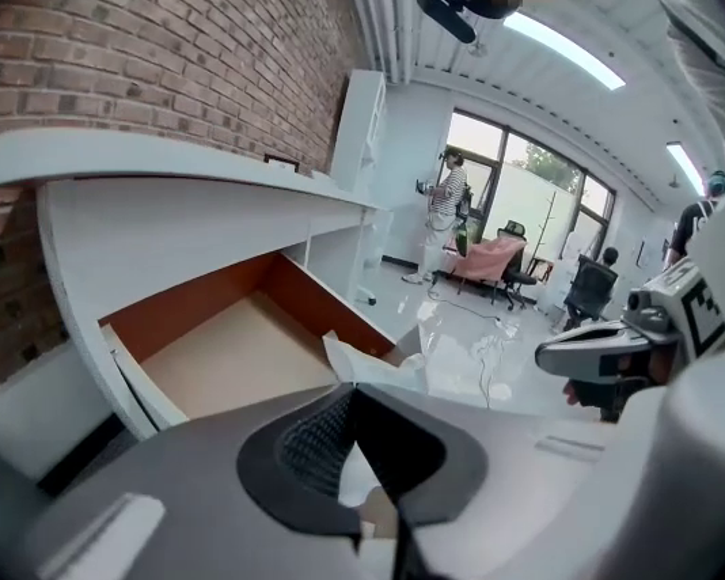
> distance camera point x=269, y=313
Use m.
0.360 meters
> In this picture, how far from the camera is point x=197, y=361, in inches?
8.4 inches
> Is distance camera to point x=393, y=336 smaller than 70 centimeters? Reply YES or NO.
NO
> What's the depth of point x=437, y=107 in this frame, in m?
2.183 meters
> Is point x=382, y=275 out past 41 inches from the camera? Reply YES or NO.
YES
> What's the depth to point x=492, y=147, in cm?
245.1 centimeters
